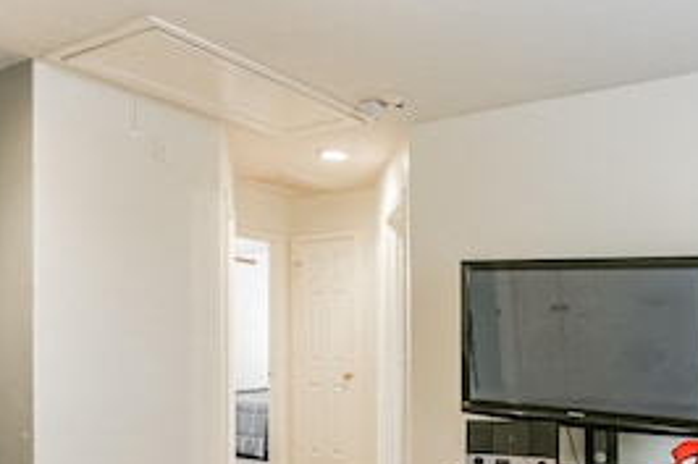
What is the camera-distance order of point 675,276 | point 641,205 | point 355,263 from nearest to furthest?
point 675,276, point 641,205, point 355,263

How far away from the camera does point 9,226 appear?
373cm

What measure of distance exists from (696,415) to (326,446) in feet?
12.5

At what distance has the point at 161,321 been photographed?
4034 mm

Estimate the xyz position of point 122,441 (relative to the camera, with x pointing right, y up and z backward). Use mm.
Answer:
(-1085, -1050, -3776)

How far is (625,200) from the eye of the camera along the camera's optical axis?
11.2 feet

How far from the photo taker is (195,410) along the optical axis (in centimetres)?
411

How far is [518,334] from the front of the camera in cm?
331

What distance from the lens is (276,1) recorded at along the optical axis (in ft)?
9.48

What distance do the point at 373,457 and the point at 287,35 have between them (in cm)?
365

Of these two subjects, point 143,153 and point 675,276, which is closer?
point 675,276

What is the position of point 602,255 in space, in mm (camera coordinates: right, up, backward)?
(1251, -114, -3471)

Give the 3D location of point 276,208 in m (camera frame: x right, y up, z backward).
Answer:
(-0.55, 0.17, -6.46)

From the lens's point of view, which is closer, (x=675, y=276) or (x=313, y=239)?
(x=675, y=276)

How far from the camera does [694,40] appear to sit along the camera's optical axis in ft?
9.67

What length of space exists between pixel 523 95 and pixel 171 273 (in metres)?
2.06

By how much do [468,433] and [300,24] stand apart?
76.1 inches

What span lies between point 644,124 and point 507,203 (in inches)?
31.9

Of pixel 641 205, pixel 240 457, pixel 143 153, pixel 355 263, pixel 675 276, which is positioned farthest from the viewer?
pixel 240 457

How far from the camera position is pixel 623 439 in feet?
10.7

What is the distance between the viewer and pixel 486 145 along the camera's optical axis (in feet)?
13.1

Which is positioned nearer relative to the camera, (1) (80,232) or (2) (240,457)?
(1) (80,232)

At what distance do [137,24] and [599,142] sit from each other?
2.09 meters
